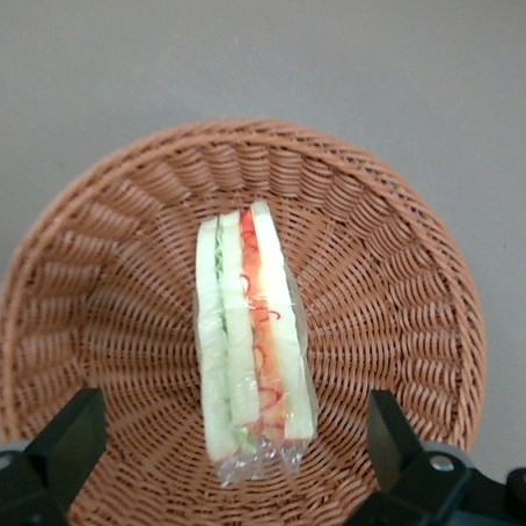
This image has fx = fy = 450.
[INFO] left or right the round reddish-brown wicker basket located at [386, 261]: Right.
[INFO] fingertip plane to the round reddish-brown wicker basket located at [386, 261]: 146mm.
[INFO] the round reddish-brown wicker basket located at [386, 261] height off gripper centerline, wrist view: Up by 24mm.
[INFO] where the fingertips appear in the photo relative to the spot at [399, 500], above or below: Above.
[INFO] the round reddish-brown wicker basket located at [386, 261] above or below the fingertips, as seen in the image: Above.
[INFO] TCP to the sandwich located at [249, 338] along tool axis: 57mm.
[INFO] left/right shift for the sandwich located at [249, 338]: Right by 1mm.
